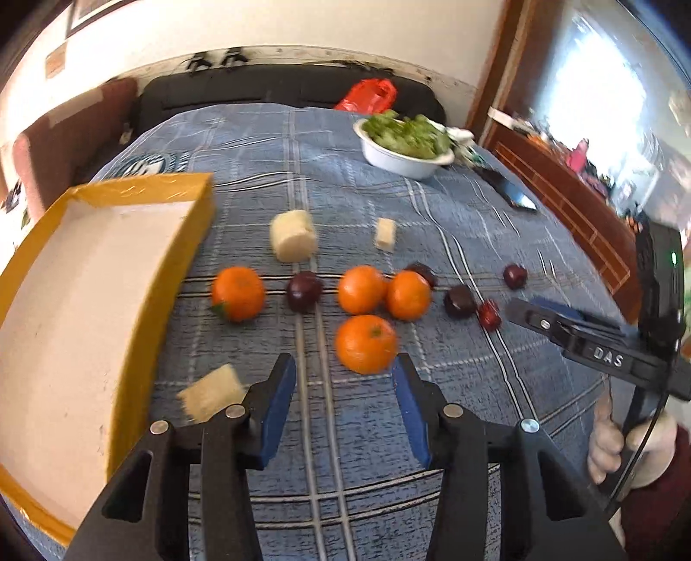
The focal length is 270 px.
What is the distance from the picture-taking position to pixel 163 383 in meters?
0.130

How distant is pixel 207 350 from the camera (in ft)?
0.500

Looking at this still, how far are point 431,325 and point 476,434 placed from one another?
5.60 inches

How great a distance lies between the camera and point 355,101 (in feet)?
3.057

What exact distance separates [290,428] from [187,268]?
5.32 inches

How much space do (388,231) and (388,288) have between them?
0.223 feet

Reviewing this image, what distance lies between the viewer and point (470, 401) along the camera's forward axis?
0.157 meters

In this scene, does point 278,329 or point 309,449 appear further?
point 278,329

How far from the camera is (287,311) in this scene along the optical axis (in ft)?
0.608

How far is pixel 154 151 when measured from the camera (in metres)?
0.324

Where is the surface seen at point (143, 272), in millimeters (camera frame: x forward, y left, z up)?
(177, 171, 15)

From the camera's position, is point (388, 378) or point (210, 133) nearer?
point (388, 378)

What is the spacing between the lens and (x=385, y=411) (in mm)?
148

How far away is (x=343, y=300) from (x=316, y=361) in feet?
0.146

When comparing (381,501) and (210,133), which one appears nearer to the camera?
(381,501)

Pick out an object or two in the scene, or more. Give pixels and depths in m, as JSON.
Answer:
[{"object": "red date", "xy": [489, 313], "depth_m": 0.198}, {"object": "open yellow box", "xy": [194, 207], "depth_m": 0.180}]

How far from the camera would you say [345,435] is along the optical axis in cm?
13.5

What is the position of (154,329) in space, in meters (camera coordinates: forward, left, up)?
(0.125, 0.111, -0.023)
